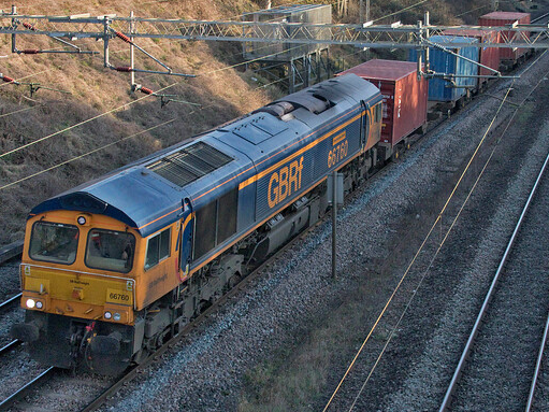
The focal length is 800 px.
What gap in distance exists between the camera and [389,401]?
12551mm

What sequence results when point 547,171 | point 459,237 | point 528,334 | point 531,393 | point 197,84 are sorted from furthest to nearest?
point 197,84, point 547,171, point 459,237, point 528,334, point 531,393

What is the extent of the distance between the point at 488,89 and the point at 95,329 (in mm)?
29916

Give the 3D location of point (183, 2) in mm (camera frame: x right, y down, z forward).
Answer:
(-4702, -10506, 41767)

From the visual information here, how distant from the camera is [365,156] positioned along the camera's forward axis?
2406 centimetres

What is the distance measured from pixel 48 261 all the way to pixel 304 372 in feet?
15.0

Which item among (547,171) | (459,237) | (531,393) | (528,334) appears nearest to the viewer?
(531,393)

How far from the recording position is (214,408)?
12.7 meters

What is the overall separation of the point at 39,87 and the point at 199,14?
57.4 feet

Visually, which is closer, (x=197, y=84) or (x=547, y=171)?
(x=547, y=171)

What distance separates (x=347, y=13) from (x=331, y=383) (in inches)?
1651

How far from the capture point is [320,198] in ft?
67.0

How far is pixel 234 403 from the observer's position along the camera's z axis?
12.9 m

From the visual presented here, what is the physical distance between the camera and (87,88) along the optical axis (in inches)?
1164

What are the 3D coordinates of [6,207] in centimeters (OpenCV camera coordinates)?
(-702, 2, 2164)

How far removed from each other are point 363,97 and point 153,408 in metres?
12.8

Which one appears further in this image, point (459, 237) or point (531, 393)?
point (459, 237)

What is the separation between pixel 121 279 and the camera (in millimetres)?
12489

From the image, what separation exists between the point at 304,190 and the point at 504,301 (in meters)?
5.37

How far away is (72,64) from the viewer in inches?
1211

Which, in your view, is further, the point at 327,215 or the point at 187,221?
the point at 327,215

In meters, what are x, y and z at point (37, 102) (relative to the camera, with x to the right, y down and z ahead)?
(-7.67, -3.35, 26.53)

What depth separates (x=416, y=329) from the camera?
15029 millimetres
